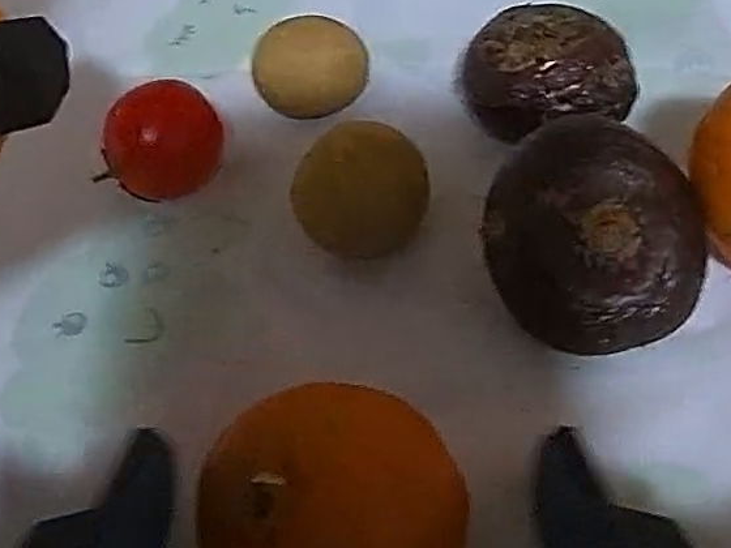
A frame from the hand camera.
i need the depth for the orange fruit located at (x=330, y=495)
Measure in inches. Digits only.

3.8

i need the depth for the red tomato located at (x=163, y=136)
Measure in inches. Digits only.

6.7

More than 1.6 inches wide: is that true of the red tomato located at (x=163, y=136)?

No

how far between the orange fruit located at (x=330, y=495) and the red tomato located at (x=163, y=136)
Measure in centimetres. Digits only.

10.0

